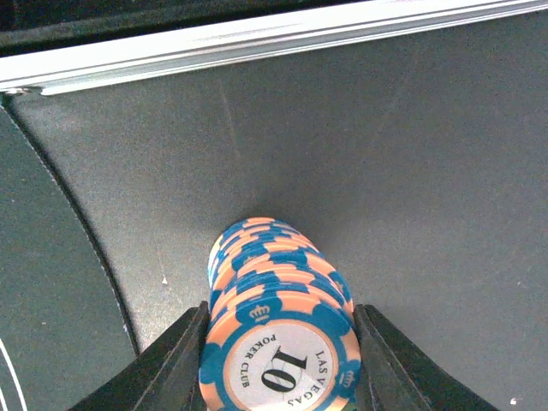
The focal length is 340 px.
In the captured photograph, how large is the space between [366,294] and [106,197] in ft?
0.349

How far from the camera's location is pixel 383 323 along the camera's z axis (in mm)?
77

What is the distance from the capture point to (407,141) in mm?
125

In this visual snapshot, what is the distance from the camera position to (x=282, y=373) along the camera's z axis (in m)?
0.080

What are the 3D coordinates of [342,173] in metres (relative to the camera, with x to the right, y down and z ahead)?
(0.027, -0.012, 0.125)

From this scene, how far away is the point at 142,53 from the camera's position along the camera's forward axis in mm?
82

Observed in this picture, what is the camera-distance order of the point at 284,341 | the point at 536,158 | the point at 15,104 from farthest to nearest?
the point at 536,158
the point at 15,104
the point at 284,341

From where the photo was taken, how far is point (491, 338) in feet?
0.480

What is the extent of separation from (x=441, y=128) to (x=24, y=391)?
0.189 m

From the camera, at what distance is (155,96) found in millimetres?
113

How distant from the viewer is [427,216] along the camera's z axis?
0.132 m

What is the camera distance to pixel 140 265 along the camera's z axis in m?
0.125

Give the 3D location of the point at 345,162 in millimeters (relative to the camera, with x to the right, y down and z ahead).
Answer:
(28, -16, 124)

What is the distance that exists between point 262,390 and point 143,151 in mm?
85

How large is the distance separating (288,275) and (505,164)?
0.346 feet

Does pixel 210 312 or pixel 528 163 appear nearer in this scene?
pixel 210 312

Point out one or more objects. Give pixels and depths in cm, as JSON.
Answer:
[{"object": "case", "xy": [257, 38], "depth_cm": 8.6}]

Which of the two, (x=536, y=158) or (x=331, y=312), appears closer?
(x=331, y=312)
